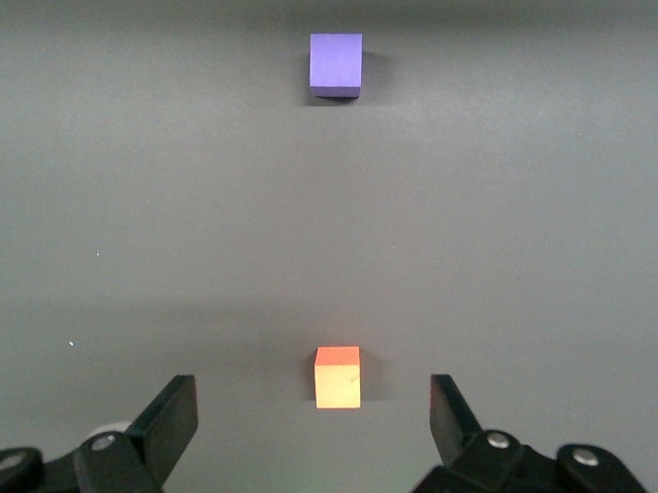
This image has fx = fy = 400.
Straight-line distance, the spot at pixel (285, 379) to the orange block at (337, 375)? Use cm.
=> about 10.7 cm
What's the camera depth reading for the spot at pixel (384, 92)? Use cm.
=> about 53.0 cm
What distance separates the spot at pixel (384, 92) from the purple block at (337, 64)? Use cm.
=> about 8.3 cm
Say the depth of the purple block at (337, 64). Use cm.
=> about 47.7 cm
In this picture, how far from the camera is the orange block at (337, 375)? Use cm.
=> about 53.1 cm
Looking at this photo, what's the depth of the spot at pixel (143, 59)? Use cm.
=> about 53.9 cm
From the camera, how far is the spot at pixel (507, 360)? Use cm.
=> about 57.6 cm
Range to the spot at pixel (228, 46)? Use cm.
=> about 53.2 cm
